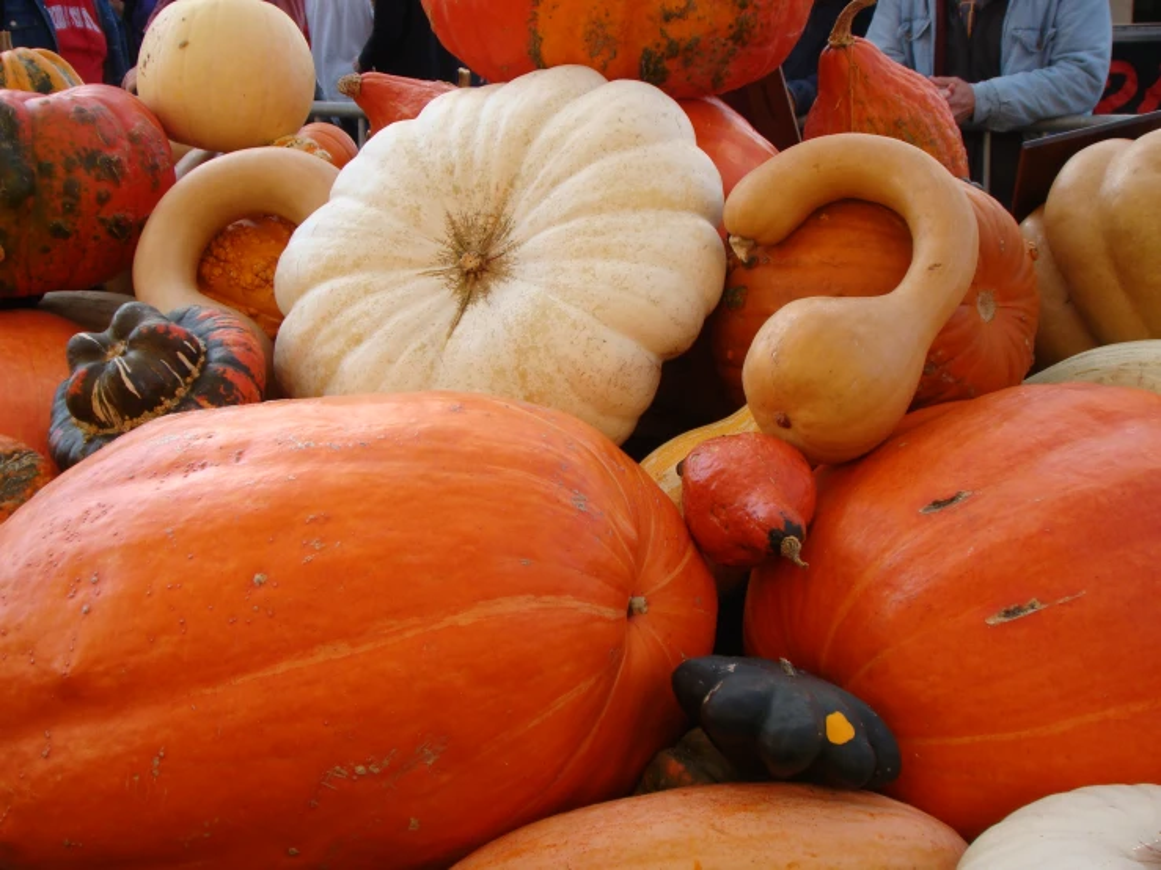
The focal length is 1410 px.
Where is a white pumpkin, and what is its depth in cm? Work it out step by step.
Location: (511, 252)
Endpoints: (285, 311), (721, 195)
Size in the image = √((721 - 285)² + (311 - 195)²) = 451 px
True size ≈ 38.9 cm
Depth = focal length · true size / size in the image = 1410 · 38.9 / 451 = 121.6 cm
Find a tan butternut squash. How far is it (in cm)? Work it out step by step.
Location: (850, 338)
Endpoints: (822, 460), (878, 137)
Size in the image = √((878 - 822)² + (460 - 137)²) = 328 px
True size ≈ 24.0 cm
Depth = focal length · true size / size in the image = 1410 · 24.0 / 328 = 103.2 cm
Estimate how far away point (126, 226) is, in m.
1.411
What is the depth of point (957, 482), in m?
0.975
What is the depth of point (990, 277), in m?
1.143
